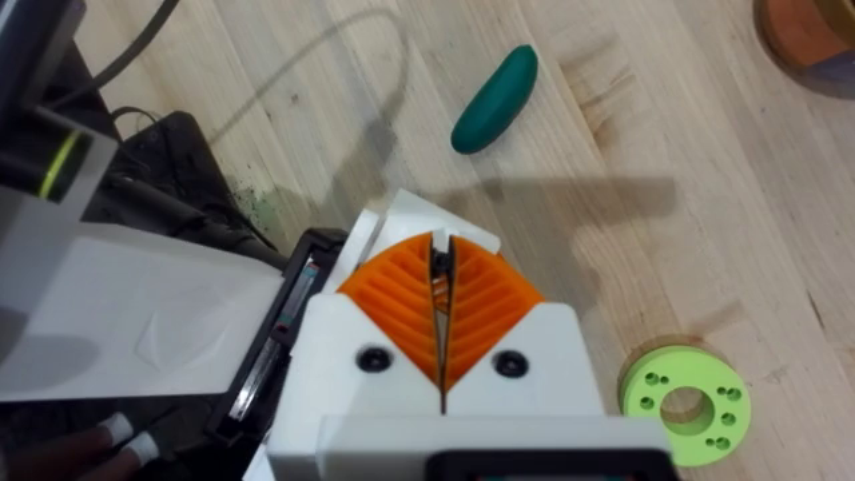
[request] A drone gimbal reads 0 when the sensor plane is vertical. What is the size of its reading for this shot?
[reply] 79°.
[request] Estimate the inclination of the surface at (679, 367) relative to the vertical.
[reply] 88°.
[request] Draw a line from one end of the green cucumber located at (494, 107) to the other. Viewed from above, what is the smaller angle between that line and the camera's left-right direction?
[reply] 51°.
